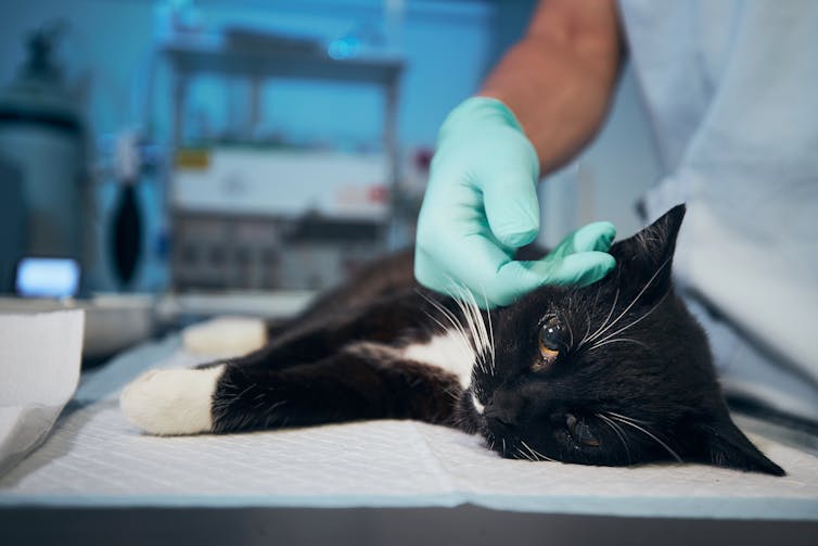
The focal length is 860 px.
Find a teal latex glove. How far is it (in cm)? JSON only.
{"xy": [495, 214], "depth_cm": 37.8}
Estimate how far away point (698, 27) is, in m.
0.501
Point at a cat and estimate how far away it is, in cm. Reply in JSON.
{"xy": [484, 368], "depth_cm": 39.3}
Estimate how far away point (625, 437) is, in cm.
34.9
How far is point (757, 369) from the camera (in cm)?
47.4
